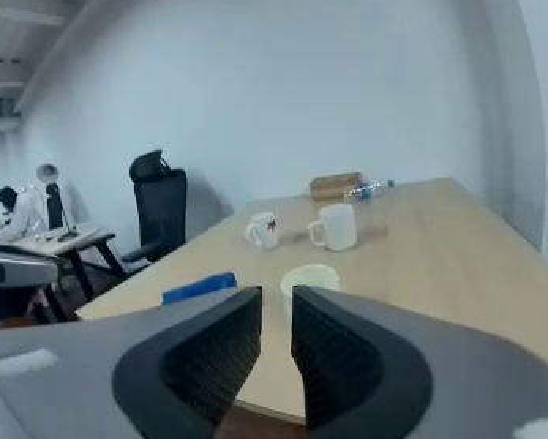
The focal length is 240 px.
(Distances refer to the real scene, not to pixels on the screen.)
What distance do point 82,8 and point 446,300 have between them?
276.6cm

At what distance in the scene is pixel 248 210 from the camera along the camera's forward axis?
1135 mm

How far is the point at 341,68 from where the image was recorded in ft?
2.867

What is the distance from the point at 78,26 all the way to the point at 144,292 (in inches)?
100.69

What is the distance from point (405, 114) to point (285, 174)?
63.4 cm

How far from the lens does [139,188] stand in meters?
1.375

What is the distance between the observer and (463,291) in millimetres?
332

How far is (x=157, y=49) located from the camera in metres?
1.171

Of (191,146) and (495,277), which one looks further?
(191,146)

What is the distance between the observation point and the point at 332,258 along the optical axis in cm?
56.8

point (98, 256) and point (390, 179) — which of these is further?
point (98, 256)

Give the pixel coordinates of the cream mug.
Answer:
(311, 281)

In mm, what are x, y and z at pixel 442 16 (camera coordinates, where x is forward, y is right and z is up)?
(615, 704, 796)

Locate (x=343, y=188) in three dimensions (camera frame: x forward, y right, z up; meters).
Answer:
(0.967, 0.292, 0.124)

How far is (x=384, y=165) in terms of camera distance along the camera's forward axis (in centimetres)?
97.7

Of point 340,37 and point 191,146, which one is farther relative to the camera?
point 191,146

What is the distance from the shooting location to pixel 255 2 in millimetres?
868

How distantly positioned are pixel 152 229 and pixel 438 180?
1.511 m
